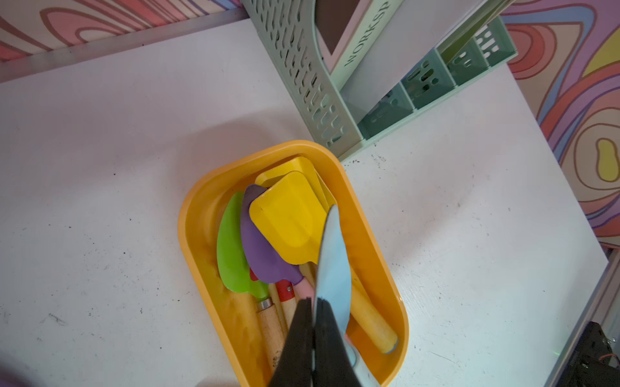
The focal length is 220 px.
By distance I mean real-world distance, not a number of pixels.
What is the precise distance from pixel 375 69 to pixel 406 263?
0.807 ft

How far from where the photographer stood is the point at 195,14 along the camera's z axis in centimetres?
28.6

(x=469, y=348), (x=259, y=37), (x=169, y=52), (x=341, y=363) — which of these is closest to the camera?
(x=341, y=363)

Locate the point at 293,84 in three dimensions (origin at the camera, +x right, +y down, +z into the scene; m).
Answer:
(-0.023, -0.127, 0.278)

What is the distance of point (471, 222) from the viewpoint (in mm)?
368

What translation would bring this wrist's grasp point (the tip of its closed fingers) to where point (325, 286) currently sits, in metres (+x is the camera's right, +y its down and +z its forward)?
(0.006, -0.010, 0.001)

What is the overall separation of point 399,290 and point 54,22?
1.608ft

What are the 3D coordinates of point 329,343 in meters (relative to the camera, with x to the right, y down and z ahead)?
(0.006, 0.045, 0.068)

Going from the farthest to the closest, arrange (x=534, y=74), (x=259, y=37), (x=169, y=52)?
(x=534, y=74), (x=259, y=37), (x=169, y=52)

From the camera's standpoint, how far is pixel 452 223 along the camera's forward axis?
13.95 inches

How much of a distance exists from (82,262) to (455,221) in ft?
1.570

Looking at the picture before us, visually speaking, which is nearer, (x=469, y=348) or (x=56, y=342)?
(x=56, y=342)

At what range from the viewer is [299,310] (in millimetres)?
85

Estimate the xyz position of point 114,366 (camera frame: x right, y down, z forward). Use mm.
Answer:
(-182, 153, 200)

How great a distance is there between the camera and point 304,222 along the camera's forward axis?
0.804 feet

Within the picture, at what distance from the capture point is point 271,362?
0.217 m

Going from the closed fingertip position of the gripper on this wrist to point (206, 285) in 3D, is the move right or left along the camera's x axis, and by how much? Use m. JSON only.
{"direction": "left", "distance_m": 0.085}

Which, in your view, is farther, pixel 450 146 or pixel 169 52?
pixel 450 146

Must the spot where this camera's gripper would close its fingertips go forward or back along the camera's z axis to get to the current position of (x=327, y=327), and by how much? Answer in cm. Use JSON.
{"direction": "back", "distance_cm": 2.0}

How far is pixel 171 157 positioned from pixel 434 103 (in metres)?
0.306

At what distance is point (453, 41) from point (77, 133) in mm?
418

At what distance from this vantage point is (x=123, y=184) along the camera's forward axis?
22.3 cm

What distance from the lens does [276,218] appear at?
230 mm

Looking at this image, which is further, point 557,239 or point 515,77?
point 515,77

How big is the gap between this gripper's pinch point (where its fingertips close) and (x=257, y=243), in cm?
13.3

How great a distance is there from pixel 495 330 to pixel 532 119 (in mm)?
416

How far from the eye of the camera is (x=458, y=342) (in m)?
0.324
